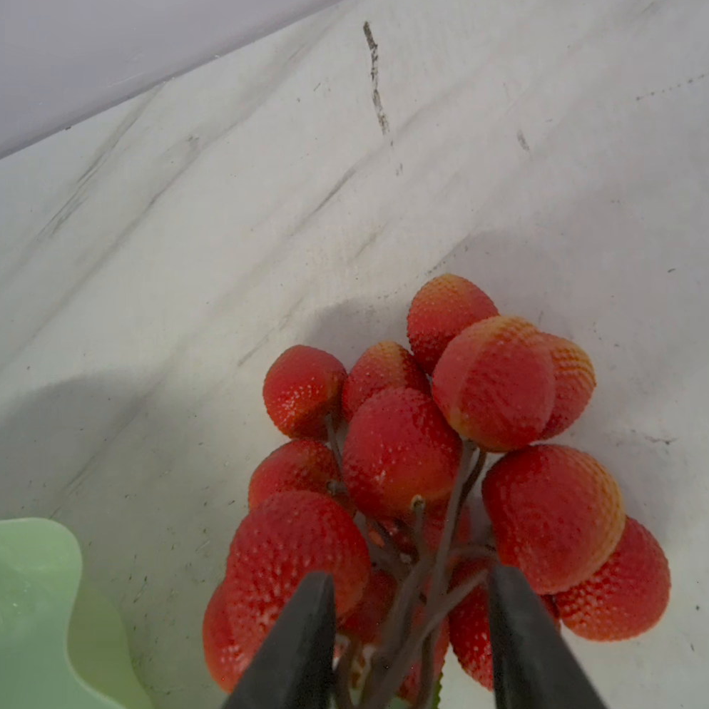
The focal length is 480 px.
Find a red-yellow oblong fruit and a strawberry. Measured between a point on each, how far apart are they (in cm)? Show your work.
Red-yellow oblong fruit: pixel (551, 495), depth: about 13.3 cm
Strawberry: pixel (304, 381), depth: about 18.9 cm
Offset in the image plane: about 8.4 cm
Depth offset = 18.9 - 13.3 = 5.6 cm
Total distance = sqrt(offset in the image plane^2 + depth offset^2) = sqrt(8.4^2 + 5.6^2) = 10.1 cm
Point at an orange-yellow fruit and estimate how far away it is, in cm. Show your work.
Location: (494, 373)
Opposite edges: (465, 436), (533, 326)
Size in pixels = sqrt((533 - 465)^2 + (436 - 326)^2) = 129 px
True size: about 3.6 cm
Depth = focal length * true size / size in pixels = 480 * 3.6 / 129 = 13.4 cm
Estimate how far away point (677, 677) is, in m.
0.160
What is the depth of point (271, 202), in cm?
26.0
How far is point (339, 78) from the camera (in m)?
0.267
